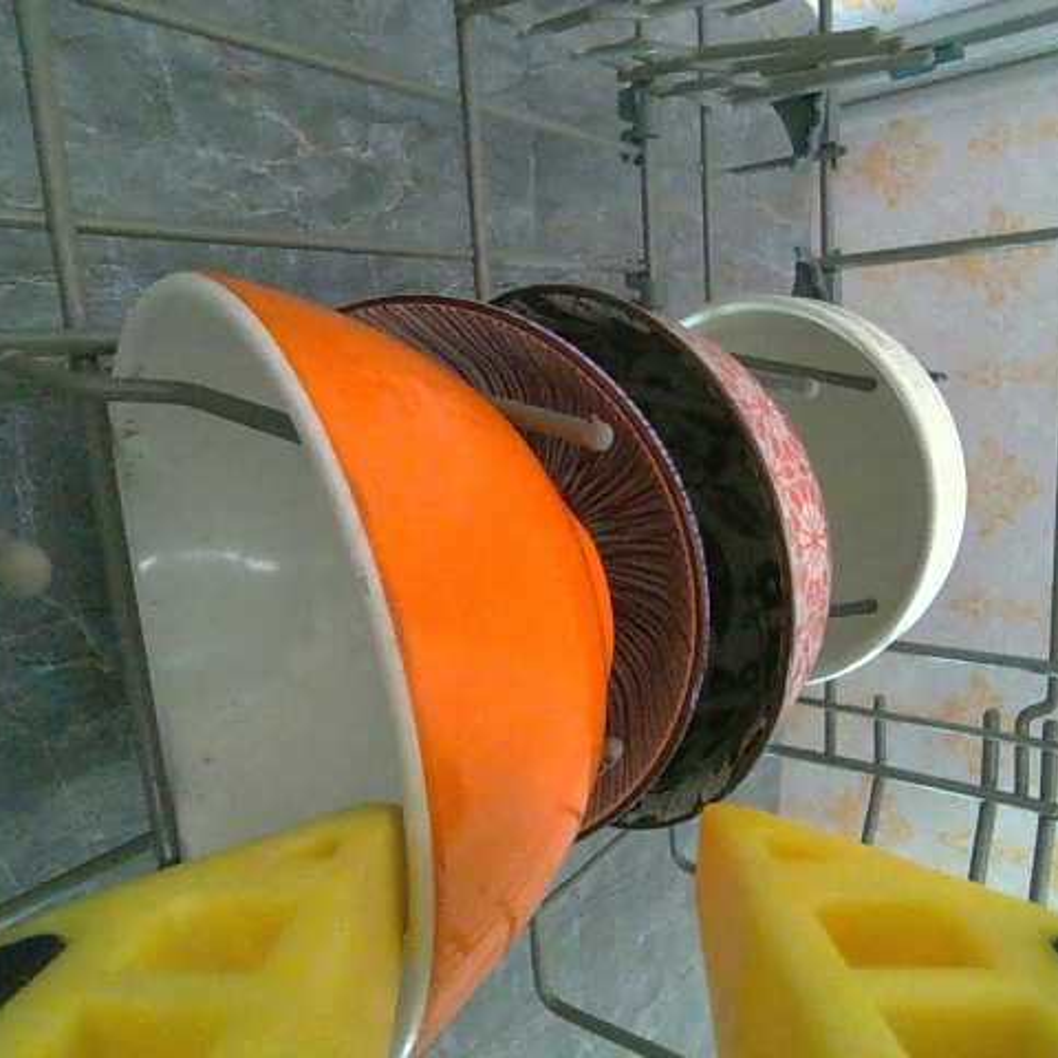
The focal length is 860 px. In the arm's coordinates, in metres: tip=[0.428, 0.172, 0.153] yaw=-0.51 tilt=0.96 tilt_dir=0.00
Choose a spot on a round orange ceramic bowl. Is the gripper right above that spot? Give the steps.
Round orange ceramic bowl: at (483, 563)
Going straight down, the gripper lands at: (509, 830)
Gap right in the image ≈ 0.000 m
Gap up in the image ≈ 0.031 m
Image right, in the arm's axes = (cos(yaw), sin(yaw)) = (cos(-0.51), sin(-0.51)) = (0.873, -0.488)
Image up, in the arm's axes = (-sin(yaw), cos(yaw)) = (0.488, 0.873)
Move = gap right · image right + gap up · image up = 0.000 · (0.873, -0.488) + 0.031 · (0.488, 0.873) = (0.015, 0.027) m
Target = tip + move = (0.428, 0.172) + (0.015, 0.027) = (0.443, 0.199) m
Length of the move = √(0.015² + 0.027²) = 0.031 m
Lined up (within 0.02 m)? 0.031 ≥ 0.02, so no
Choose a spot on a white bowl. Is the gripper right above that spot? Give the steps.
White bowl: at (884, 446)
Going straight down, the gripper lands at: (509, 830)
Gap right in the image ≈ 0.184 m
Gap up in the image ≈ 0.050 m
Image right, in the arm's axes = (cos(yaw), sin(yaw)) = (cos(-0.51), sin(-0.51)) = (0.873, -0.488)
Image up, in the arm's axes = (-sin(yaw), cos(yaw)) = (0.488, 0.873)
Move = gap right · image right + gap up · image up = 0.184 · (0.873, -0.488) + 0.050 · (0.488, 0.873) = (0.185, -0.046) m
Target = tip + move = (0.428, 0.172) + (0.185, -0.046) = (0.613, 0.126) m
Length of the move = √(0.185² + (-0.046)²) = 0.191 m
Lined up (within 0.02 m)? 0.191 ≥ 0.02, so no
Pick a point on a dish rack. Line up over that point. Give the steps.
Dish rack: at (812, 111)
Going straight down, the gripper lands at: (509, 830)
Gap right in the image ≈ 0.241 m
Gap up in the image ≈ 0.178 m
Image right, in the arm's axes = (cos(yaw), sin(yaw)) = (cos(-0.51), sin(-0.51)) = (0.873, -0.488)
Image up, in the arm's axes = (-sin(yaw), cos(yaw)) = (0.488, 0.873)
Move = gap right · image right + gap up · image up = 0.241 · (0.873, -0.488) + 0.178 · (0.488, 0.873) = (0.297, 0.038) m
Target = tip + move = (0.428, 0.172) + (0.297, 0.038) = (0.725, 0.210) m
Length of the move = √(0.297² + 0.038²) = 0.299 m
Lined up already (within 0.02 m)? 0.299 ≥ 0.02, so no
